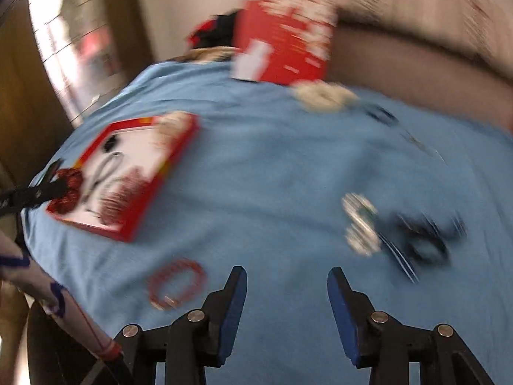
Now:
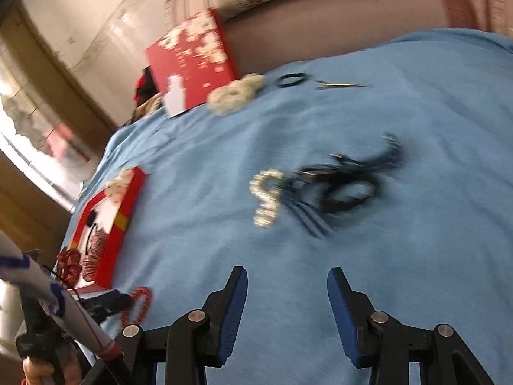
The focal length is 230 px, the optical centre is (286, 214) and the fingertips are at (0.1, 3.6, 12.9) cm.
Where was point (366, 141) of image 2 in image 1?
[440, 212]
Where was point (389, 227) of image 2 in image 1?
[446, 288]
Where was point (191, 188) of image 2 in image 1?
[267, 173]
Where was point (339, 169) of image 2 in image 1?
[426, 231]
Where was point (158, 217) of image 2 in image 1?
[218, 186]
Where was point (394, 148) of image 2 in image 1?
[460, 229]
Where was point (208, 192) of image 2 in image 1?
[289, 187]
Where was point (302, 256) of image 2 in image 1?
[387, 290]
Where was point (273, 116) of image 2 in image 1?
[366, 144]
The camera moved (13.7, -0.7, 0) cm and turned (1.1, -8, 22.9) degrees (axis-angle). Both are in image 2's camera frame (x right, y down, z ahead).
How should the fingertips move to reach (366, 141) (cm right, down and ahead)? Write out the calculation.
In image 1: (440, 212)
Lens distortion: too large to triangulate
Depth by eye ≈ 23.1 cm
Right of the camera ≈ 8.8 cm
Down from the camera ≈ -8.0 cm
From the fingertips = (right, down, depth) − fingertips = (8.8, -8.0, 23.1) − (0.1, 3.6, 12.9) = (8.7, -11.6, 10.2) cm
Between the fingers? no
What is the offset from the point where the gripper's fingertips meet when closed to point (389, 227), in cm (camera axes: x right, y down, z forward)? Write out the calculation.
In image 1: (446, 288)
Lens distortion: too large to triangulate
Depth by eye ≈ 17.1 cm
Right of the camera ≈ 8.2 cm
Down from the camera ≈ 1.1 cm
From the fingertips = (right, down, depth) − fingertips = (8.2, 1.1, 17.1) − (0.1, 3.6, 12.9) = (8.1, -2.5, 4.2) cm
Between the fingers? no
